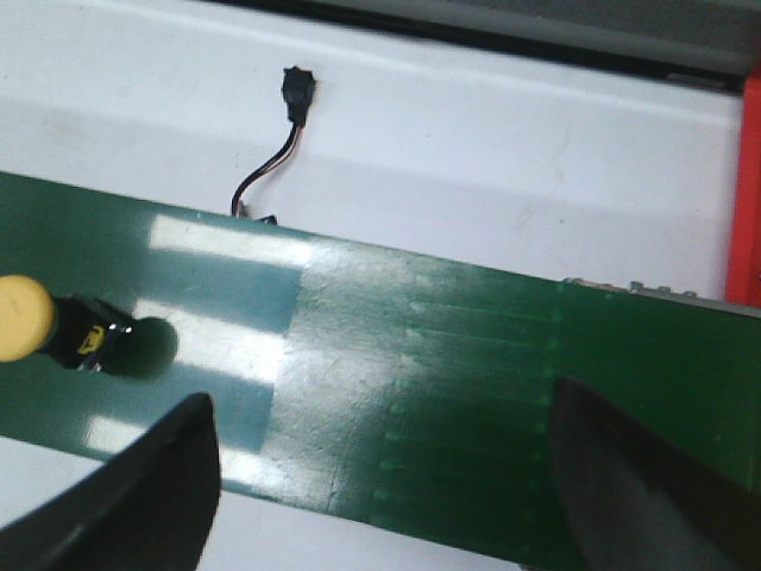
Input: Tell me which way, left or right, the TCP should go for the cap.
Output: left
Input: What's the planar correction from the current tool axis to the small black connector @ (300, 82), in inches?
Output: left by 2 in and up by 2 in
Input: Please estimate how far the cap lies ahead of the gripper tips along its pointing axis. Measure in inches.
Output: 5 in
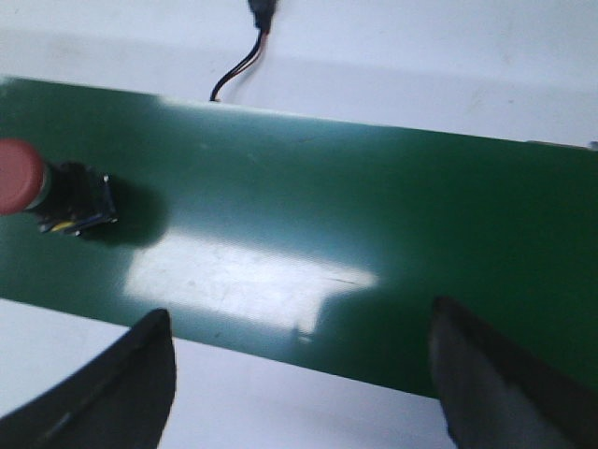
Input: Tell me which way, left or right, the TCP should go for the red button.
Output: left
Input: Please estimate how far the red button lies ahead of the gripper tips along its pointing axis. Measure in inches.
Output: 4 in
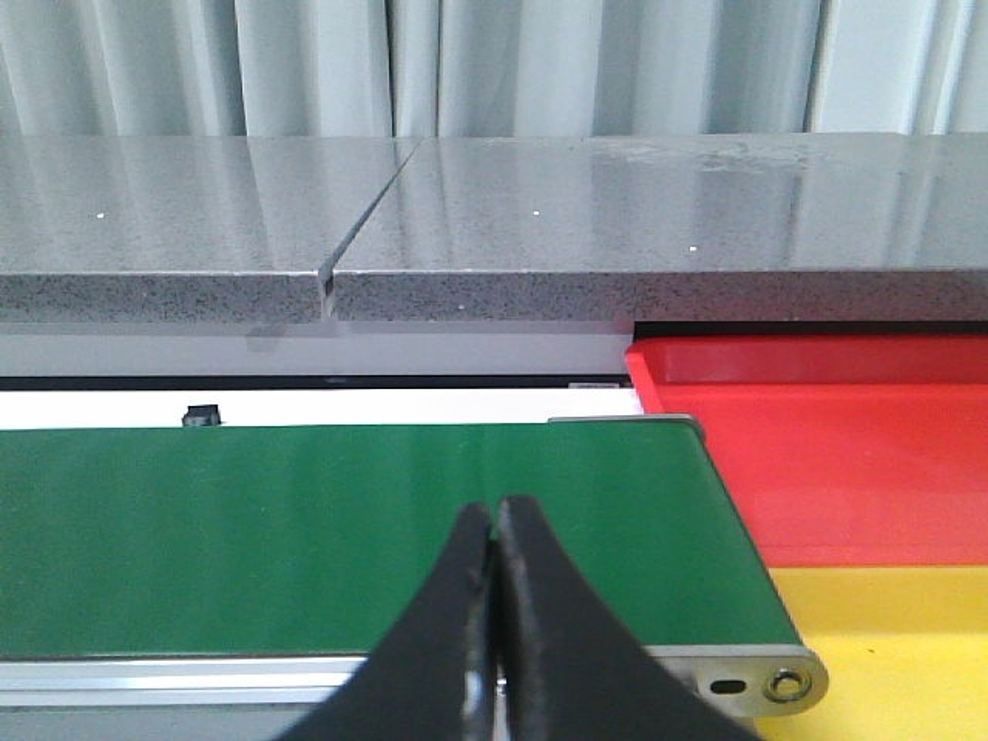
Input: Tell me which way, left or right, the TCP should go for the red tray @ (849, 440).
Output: right
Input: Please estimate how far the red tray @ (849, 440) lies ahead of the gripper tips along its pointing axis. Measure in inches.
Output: 13 in
